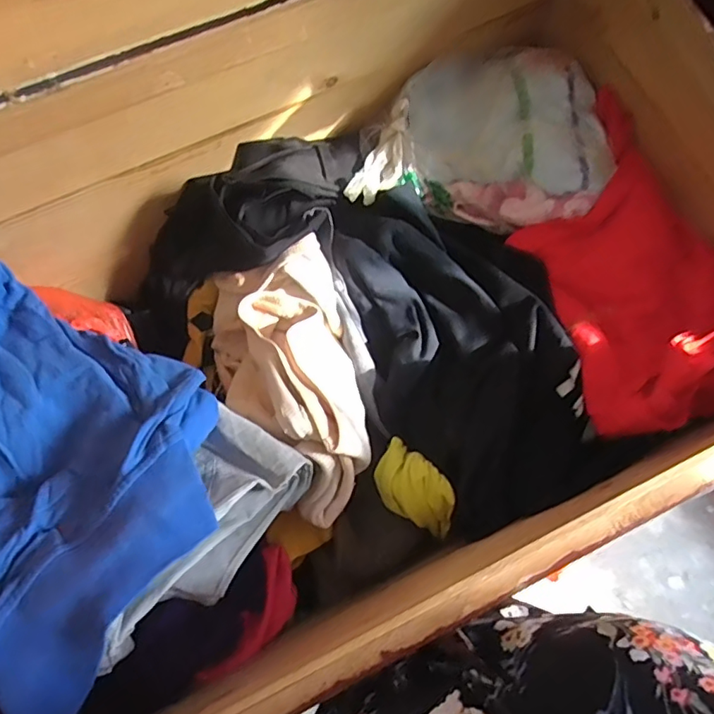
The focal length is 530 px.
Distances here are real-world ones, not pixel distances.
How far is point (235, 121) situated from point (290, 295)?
0.170 m

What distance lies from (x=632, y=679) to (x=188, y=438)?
0.317 meters

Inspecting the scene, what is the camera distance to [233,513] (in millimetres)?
419

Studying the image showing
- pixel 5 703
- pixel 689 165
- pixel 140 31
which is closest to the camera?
pixel 5 703

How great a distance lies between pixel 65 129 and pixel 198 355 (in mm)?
271

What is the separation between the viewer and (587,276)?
49.1cm

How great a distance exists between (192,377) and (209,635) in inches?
8.28

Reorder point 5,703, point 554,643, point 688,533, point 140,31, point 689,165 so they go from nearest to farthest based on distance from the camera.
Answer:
point 554,643 → point 5,703 → point 140,31 → point 689,165 → point 688,533

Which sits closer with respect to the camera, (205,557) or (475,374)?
(205,557)

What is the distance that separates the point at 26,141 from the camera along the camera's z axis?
410 mm

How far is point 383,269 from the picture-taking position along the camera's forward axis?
1.724 feet

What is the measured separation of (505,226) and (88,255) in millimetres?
443

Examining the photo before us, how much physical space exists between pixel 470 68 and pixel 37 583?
563 mm

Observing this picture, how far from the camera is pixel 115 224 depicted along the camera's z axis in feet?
1.823

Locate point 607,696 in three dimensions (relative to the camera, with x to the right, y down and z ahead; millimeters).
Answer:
(112, 151, 237)

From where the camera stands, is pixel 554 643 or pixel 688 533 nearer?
pixel 554 643

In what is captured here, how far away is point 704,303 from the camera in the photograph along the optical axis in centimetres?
45.9

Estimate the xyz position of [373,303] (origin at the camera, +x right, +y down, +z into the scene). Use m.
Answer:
(0.017, -0.054, 0.537)

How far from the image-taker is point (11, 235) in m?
0.498

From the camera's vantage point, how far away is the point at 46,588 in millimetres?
345

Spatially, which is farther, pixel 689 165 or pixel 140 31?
pixel 689 165

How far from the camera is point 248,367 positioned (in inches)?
21.11

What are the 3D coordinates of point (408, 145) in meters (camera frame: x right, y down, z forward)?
(0.052, -0.215, 0.541)
